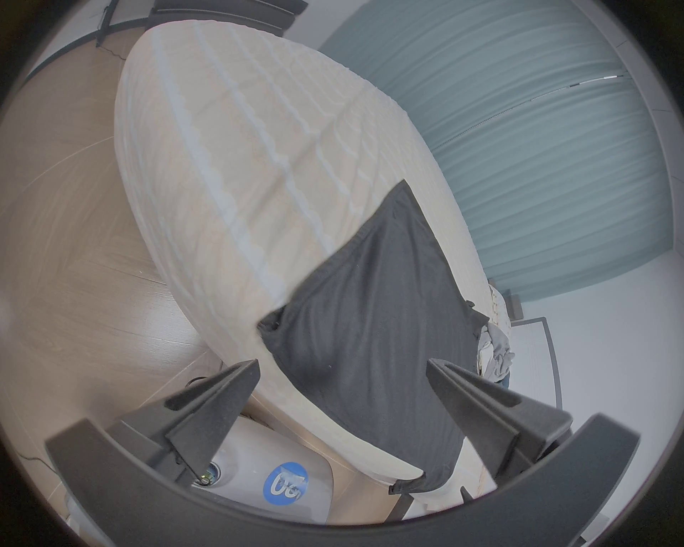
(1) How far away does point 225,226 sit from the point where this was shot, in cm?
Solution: approximately 13.1 centimeters
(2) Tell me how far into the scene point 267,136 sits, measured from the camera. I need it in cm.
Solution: approximately 16.9 centimeters
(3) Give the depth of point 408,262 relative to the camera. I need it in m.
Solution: approximately 0.307 meters
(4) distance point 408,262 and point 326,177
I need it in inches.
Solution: approximately 7.5 inches
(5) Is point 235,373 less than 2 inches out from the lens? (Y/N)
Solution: N
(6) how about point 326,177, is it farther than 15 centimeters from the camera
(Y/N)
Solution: Y
